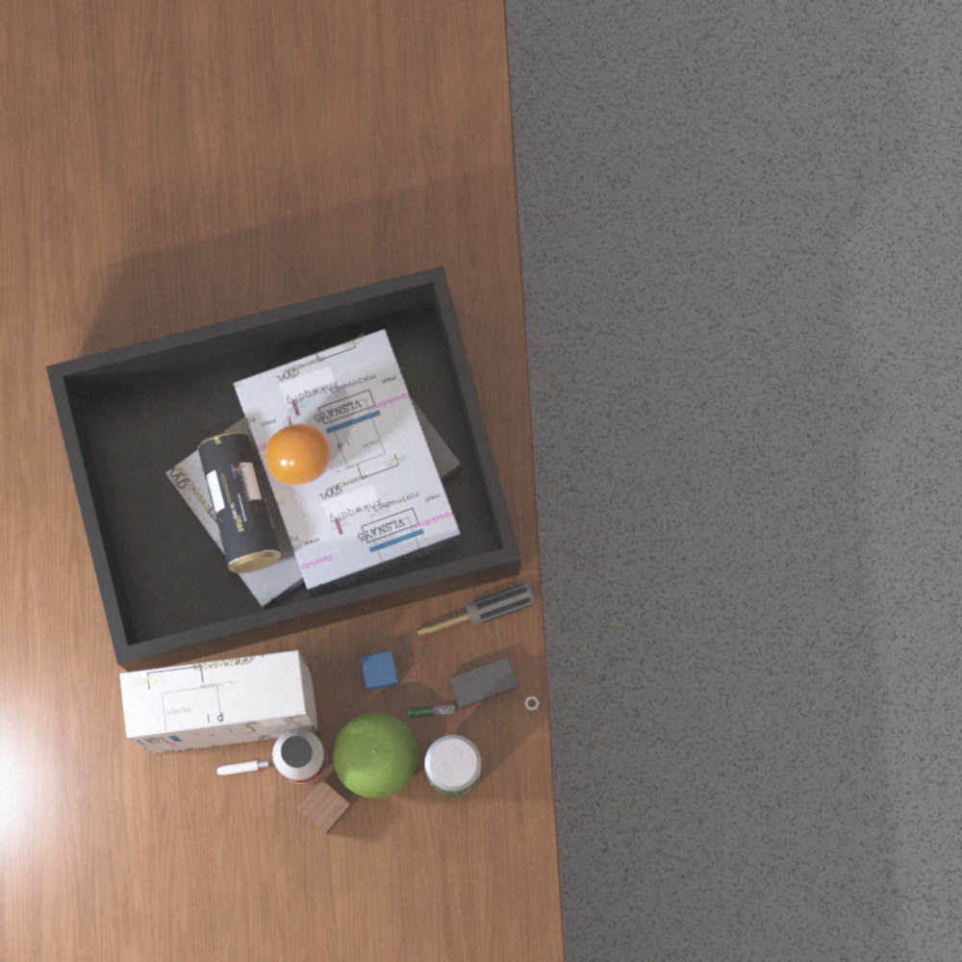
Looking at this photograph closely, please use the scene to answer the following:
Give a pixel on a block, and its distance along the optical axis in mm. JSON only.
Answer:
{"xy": [483, 683], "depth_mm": 2724}

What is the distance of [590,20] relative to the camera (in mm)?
3506

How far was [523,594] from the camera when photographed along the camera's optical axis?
8.997 feet

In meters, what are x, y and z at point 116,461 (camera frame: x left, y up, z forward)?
(0.368, 0.020, 2.783)

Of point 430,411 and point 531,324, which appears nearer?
point 430,411

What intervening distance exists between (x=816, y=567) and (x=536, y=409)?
1.303ft

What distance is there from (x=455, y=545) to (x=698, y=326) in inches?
30.60

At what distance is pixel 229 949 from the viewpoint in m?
2.705

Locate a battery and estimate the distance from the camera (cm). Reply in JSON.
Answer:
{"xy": [431, 711], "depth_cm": 273.4}

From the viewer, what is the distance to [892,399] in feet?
11.238

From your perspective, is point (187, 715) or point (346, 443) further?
point (346, 443)

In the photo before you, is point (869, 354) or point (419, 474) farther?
point (869, 354)

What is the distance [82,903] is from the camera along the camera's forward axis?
2.711 m

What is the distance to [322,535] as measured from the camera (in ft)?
8.890

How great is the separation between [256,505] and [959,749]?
1086 millimetres

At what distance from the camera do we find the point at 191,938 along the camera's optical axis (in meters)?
2.706

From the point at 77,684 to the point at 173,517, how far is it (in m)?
0.193

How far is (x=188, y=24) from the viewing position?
2.863m

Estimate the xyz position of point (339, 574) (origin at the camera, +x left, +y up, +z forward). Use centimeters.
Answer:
(13.9, -9.2, 270.3)
